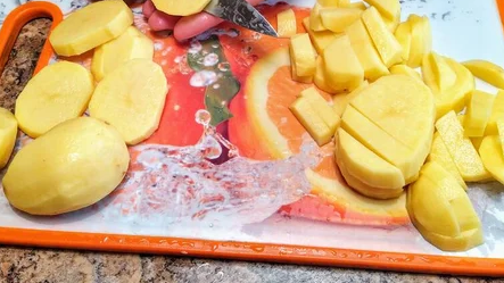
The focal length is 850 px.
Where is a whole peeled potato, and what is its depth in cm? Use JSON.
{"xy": [67, 168], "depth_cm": 58.0}
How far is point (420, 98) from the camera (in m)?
0.613
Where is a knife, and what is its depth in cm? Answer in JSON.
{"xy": [238, 10], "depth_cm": 66.3}
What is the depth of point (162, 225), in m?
0.601
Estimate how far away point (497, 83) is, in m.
0.656
